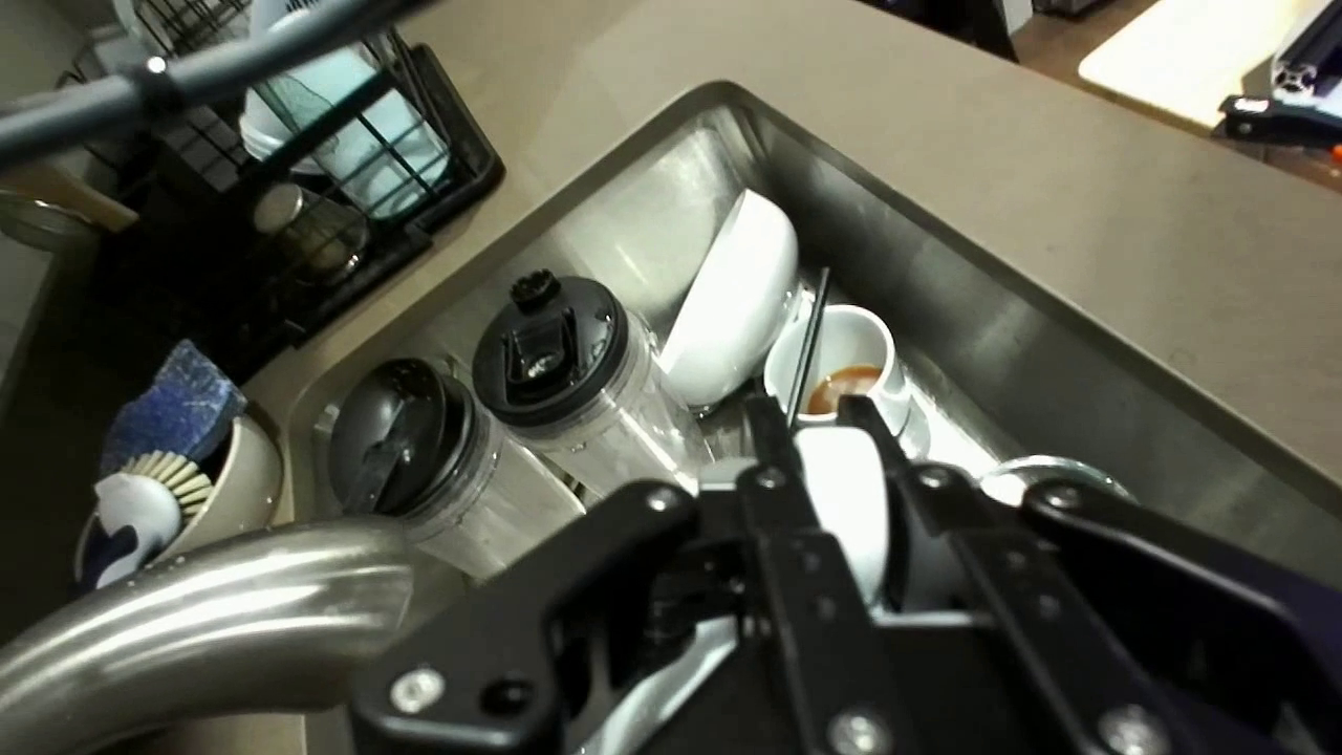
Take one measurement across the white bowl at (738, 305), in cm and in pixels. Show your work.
Real span ≈ 6.9 cm
Edge pixels: (692, 284), (780, 328)
Apparent span = √((780 − 692)² + (328 − 284)²) = 98 px
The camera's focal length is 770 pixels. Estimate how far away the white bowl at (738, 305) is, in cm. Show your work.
Distance from the camera = focal length × real span / apparent span = 770 × 6.9 / 98 = 54.2 cm
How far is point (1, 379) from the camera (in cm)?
60.5
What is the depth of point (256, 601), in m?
0.18
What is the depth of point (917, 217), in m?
0.41
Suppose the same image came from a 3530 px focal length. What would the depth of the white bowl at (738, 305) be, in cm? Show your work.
Distance from the camera = focal length × real span / apparent span = 3530 × 6.9 / 98 = 248.5 cm
